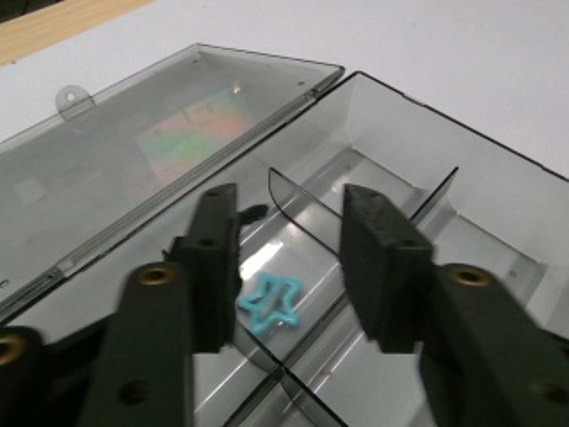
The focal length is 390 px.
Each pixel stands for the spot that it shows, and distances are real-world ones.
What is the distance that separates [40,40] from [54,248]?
0.23m

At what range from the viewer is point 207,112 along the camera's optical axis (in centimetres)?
22.6

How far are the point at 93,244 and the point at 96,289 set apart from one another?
0.092 ft

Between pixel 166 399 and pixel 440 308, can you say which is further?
pixel 440 308

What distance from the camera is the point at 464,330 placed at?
0.06 meters

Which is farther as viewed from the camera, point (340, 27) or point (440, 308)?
point (340, 27)

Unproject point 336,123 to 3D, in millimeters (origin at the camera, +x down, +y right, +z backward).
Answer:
(-46, 27, -201)

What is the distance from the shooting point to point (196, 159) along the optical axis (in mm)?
204

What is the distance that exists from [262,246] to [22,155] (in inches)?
5.51

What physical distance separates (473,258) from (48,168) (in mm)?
214

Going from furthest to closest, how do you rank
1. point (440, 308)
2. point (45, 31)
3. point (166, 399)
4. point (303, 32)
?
point (45, 31) → point (303, 32) → point (440, 308) → point (166, 399)

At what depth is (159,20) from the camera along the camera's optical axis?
284 millimetres

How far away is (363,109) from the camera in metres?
0.19

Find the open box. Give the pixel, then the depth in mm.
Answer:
[509,205], 172 mm

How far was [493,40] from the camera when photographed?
0.971 feet

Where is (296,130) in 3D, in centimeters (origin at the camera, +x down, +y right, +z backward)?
(-3.6, 0.5, -17.0)

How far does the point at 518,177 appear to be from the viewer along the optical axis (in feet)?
0.53

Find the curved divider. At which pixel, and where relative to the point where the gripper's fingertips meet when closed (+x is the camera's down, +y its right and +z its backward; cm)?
[304,201], offset (-1.2, 0.5, -5.1)

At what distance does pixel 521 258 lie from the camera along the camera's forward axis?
7.15 inches
